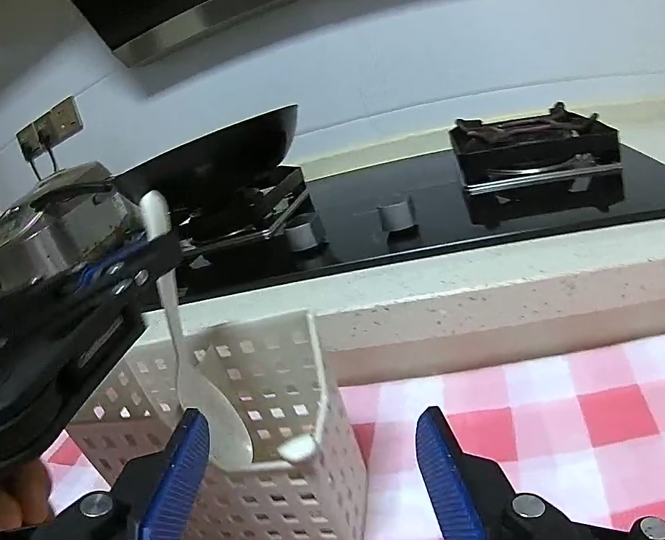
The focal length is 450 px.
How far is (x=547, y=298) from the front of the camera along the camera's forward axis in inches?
12.38

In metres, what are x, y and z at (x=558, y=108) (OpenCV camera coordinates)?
(0.345, -0.253, 0.594)

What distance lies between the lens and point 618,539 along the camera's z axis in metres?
0.064

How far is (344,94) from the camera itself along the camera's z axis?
0.854m

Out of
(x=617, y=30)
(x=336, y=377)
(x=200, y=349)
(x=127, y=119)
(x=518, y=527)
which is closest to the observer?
(x=518, y=527)

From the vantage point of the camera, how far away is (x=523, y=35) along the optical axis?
0.729m

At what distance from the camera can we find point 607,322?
33.2cm

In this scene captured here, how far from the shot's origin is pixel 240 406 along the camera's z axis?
11.30 inches

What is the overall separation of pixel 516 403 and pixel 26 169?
4.377 feet

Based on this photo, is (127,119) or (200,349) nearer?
(200,349)

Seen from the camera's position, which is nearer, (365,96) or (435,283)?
(435,283)

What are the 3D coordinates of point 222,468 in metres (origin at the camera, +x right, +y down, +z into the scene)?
(-0.055, 0.100, 0.207)

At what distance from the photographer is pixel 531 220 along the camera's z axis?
401 millimetres

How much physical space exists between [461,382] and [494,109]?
25.14 inches

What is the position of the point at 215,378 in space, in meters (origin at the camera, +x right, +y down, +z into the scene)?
(-0.076, 0.070, 0.277)

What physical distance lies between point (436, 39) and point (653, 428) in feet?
2.506

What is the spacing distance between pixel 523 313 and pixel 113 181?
1.841ft

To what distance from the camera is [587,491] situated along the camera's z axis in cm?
23.0

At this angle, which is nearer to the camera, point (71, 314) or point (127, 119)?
point (71, 314)

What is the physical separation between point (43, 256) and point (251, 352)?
0.680 m

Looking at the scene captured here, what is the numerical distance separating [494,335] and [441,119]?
60.4 cm

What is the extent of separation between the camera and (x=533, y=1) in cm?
69.2

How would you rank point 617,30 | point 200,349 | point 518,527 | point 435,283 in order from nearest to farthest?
point 518,527 < point 200,349 < point 435,283 < point 617,30
